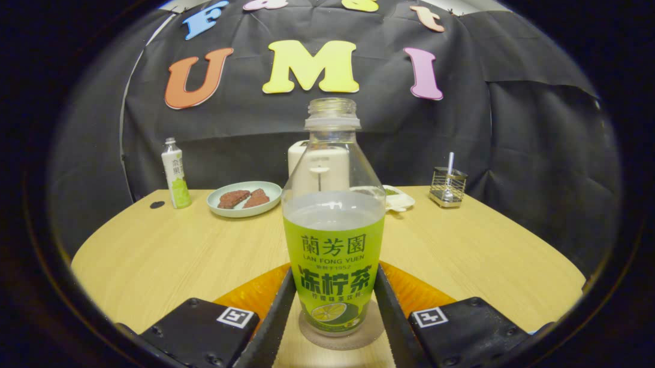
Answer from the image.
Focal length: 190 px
the small bottle @ (175, 173) z distance from camera (cm): 39.4
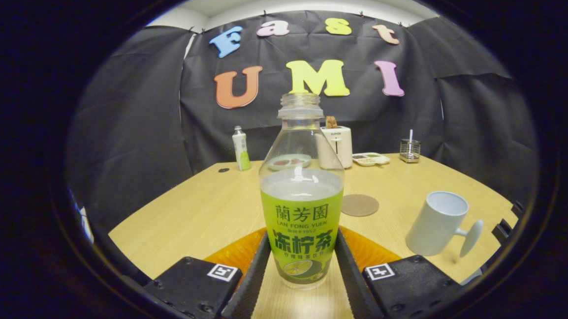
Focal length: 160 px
the point at (309, 225) z distance from camera (cm): 8.8
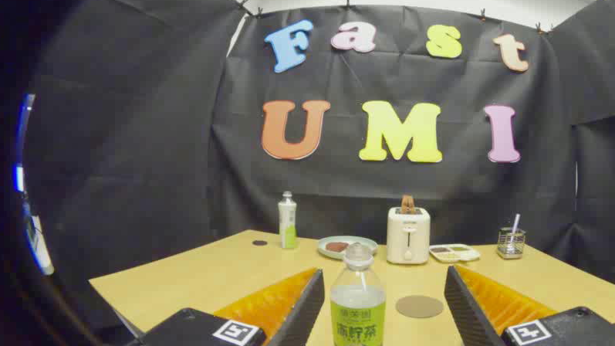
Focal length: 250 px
the cream toaster @ (408, 235) z distance from camera (cm): 62.1
